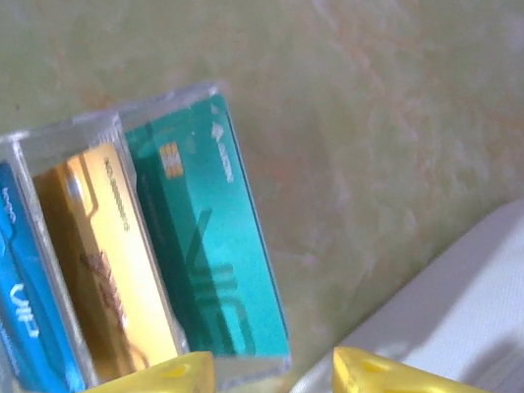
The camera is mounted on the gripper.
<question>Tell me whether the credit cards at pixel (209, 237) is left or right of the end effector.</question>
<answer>Left</answer>
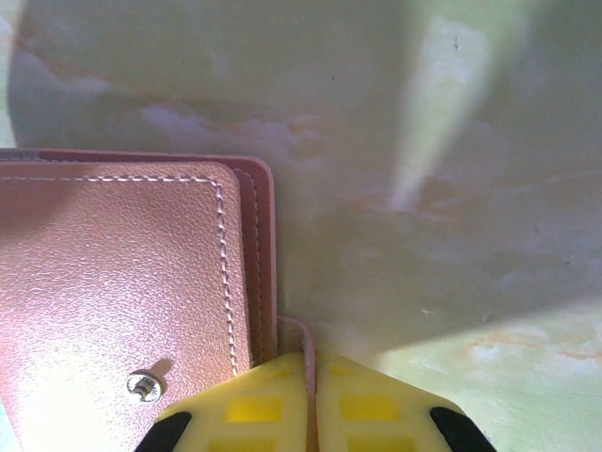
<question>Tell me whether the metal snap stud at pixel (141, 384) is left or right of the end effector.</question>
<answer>Left</answer>
